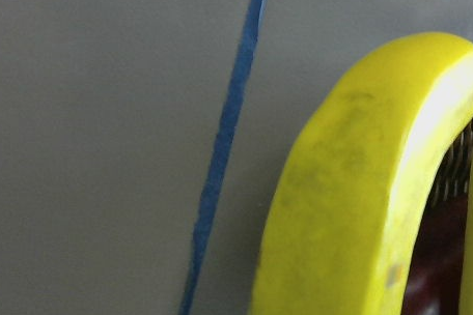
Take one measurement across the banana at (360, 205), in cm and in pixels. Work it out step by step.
Actual size ≈ 3.8 cm
Edges: (283, 169), (417, 231)
Size in pixels = √((417 - 283)² + (231 - 169)²) = 148 px
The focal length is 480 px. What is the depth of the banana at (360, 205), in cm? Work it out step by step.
Depth = focal length · actual size / size in pixels = 480 · 3.8 / 148 = 12.3 cm
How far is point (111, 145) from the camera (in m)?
0.27
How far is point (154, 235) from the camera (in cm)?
26.9
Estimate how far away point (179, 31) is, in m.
0.27
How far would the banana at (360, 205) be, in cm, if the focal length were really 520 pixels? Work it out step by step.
Depth = focal length · actual size / size in pixels = 520 · 3.8 / 148 = 13.4 cm
